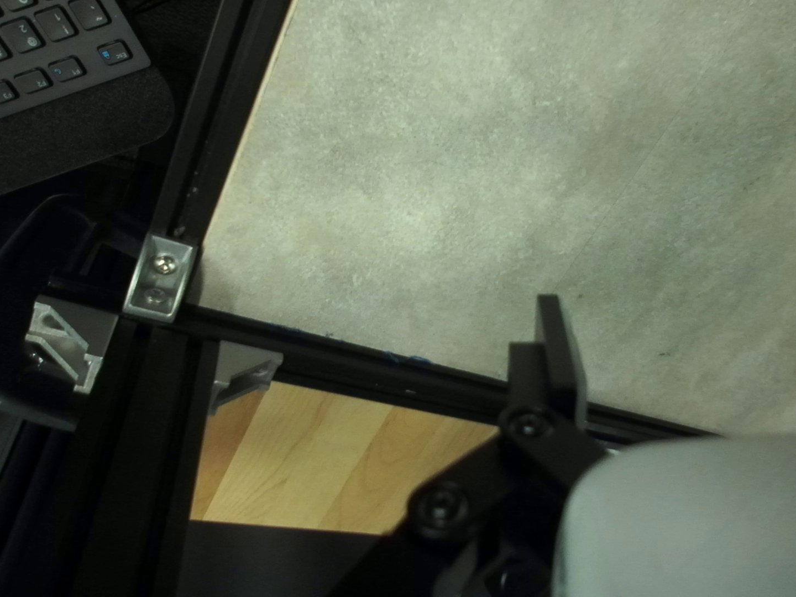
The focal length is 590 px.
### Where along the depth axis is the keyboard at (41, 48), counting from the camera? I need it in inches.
Its depth is about 13.0 inches.

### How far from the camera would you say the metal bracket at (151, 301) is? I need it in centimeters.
Around 24.6 centimeters.

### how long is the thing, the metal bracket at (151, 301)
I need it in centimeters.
That's around 3.4 centimeters.

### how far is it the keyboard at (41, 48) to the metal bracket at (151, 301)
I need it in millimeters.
It's about 197 millimeters.

